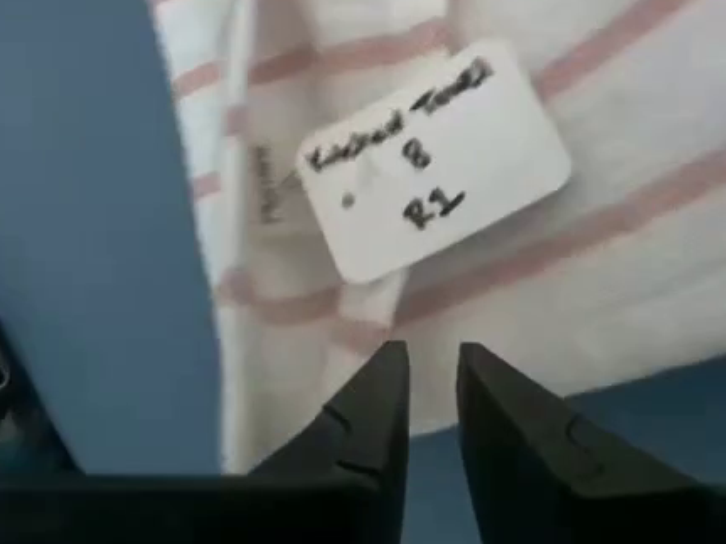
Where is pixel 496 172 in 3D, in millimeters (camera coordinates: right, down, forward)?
(28, -21, 114)

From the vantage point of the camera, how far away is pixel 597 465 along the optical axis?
6.0 centimetres

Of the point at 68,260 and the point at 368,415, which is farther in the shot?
the point at 68,260

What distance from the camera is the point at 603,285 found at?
10.6cm

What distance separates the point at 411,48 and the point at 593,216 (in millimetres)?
58

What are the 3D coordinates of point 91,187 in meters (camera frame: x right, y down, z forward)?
(-0.102, -0.032, 0.208)

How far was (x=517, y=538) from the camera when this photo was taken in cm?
7.1

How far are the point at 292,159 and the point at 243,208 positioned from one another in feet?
0.067

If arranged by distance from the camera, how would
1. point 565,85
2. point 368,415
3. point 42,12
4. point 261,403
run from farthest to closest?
point 42,12, point 261,403, point 565,85, point 368,415

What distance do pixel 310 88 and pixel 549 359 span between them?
92 millimetres

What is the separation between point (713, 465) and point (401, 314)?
0.074 metres

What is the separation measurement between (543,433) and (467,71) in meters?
0.080

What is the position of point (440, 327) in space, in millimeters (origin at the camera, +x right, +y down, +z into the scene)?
(19, 13, 132)

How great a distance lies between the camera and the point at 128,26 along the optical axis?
0.188 m

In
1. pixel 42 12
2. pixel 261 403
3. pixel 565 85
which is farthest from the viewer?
pixel 42 12

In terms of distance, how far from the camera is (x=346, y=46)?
13.5 cm

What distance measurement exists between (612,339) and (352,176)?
0.068 m

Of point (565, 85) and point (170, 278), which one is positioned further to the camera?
point (170, 278)

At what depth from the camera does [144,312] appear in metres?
0.201

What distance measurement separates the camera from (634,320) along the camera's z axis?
10.1 cm

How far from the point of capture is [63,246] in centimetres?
22.3

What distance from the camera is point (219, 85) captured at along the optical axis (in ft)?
0.540

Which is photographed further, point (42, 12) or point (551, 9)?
point (42, 12)
